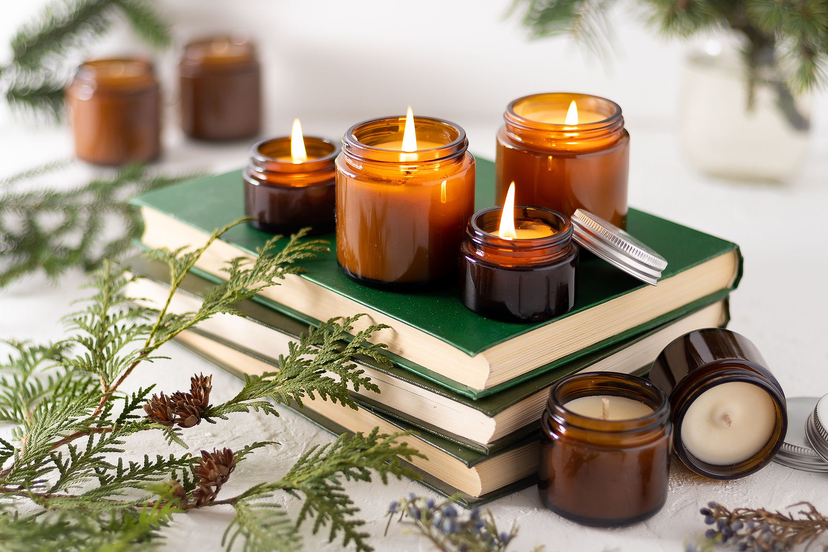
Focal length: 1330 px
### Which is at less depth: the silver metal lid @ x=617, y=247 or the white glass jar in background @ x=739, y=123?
silver metal lid

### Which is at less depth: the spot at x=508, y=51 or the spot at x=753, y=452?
spot at x=753, y=452

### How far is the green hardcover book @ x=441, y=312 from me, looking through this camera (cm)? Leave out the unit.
50.0

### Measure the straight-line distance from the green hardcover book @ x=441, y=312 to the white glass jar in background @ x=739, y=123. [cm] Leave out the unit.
36.0

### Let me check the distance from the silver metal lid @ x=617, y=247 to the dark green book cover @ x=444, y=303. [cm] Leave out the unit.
6.9

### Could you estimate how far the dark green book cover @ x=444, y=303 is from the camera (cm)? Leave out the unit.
50.7

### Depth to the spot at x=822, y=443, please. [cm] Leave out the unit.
50.0

